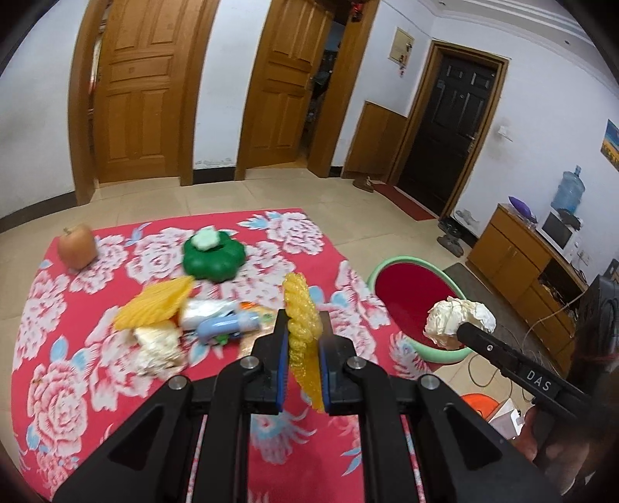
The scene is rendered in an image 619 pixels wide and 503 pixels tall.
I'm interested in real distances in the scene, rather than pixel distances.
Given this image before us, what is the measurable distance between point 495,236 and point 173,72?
105.01 inches

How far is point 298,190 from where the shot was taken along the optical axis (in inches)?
77.07

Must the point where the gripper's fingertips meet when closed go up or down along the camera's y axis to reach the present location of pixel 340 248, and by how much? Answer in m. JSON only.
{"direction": "up", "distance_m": 0.081}

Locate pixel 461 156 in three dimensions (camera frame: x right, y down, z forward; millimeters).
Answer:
(1668, -1069, 2000)

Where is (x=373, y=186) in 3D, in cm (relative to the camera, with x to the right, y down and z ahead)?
(73.0, -76.0, 247.1)

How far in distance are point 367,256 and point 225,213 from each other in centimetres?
112.5

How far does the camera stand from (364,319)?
1.027 feet

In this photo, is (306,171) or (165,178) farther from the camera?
(306,171)

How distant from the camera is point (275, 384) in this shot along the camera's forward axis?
6.8 centimetres

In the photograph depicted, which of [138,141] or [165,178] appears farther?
[165,178]

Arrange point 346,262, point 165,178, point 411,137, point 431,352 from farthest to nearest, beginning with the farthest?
point 411,137
point 165,178
point 346,262
point 431,352

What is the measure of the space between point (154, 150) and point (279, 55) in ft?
4.294

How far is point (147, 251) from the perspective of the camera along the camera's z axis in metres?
0.311

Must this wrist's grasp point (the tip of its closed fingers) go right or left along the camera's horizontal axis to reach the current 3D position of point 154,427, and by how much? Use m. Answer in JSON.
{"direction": "left", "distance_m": 0.043}

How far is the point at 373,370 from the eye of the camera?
0.229 feet

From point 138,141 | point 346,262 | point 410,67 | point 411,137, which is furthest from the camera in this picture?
point 411,137

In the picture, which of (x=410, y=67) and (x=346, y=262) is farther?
(x=410, y=67)

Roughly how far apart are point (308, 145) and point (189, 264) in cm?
268.1

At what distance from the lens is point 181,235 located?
1.178 ft

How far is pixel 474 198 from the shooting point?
6.228ft

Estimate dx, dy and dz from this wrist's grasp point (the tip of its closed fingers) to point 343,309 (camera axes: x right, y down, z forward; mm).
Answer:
(51, 39, 189)

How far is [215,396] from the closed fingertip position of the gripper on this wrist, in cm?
7.9

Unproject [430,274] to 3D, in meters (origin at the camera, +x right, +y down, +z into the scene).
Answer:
(0.274, 0.041, 0.476)

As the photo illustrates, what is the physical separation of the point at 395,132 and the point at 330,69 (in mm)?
1049

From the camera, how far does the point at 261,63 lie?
1.277 m

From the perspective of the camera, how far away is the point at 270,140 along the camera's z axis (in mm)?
2110

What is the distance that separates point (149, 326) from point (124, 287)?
118 mm
